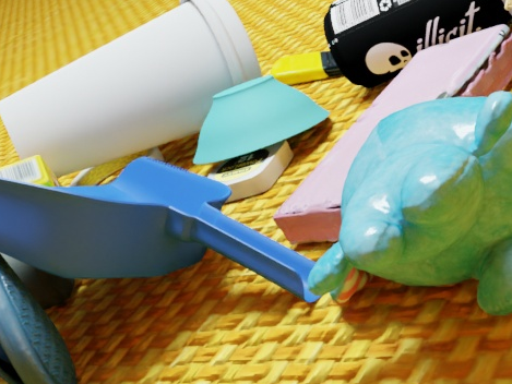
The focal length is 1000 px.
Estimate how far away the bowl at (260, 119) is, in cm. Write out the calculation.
Endpoints: (193, 160), (326, 110)
Actual span ≈ 11.9 cm
Span in the image = √((326 − 193)² + (160 − 110)²) = 142 px
Distance = focal length × actual span ÷ span in the image = 1000 × 11.9 ÷ 142 = 83.8 cm
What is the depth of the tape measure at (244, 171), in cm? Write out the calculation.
Endpoints: (207, 175), (290, 147)
Actual span ≈ 7.1 cm
Span in the image = √((290 − 207)² + (175 − 147)²) = 88 px
Distance = focal length × actual span ÷ span in the image = 1000 × 7.1 ÷ 88 = 80.7 cm
